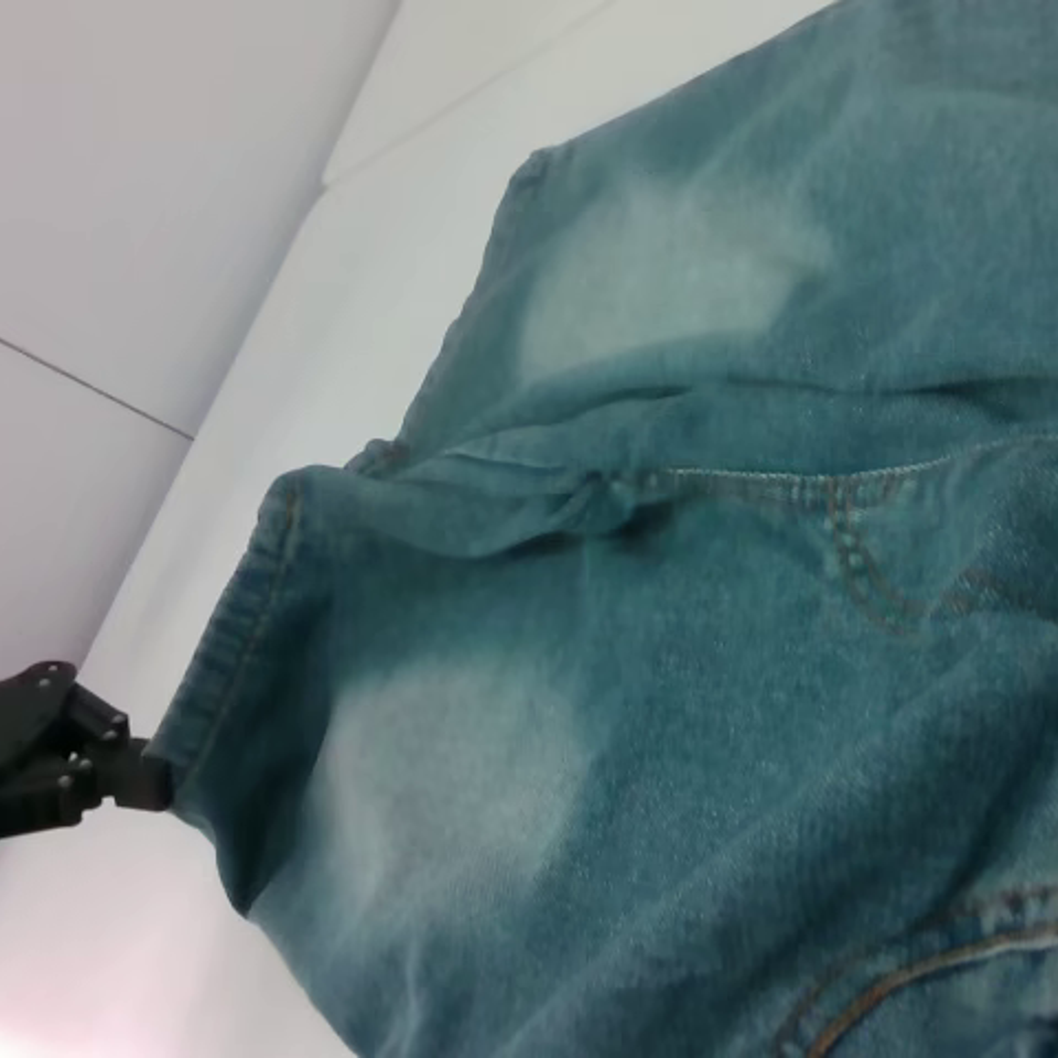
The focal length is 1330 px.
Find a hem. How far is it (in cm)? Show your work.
Pixel: (250, 598)
Endpoints: (172, 772), (296, 497)
Span in pixels = sqrt((296 - 172)^2 + (772 - 497)^2) = 302 px
Real span ≈ 12.2 cm
Distance from the camera = focal length * real span / span in pixels = 1330 * 12.2 / 302 = 53.7 cm
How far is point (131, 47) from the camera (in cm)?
90.6
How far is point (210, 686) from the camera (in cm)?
51.2
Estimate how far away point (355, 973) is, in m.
0.410
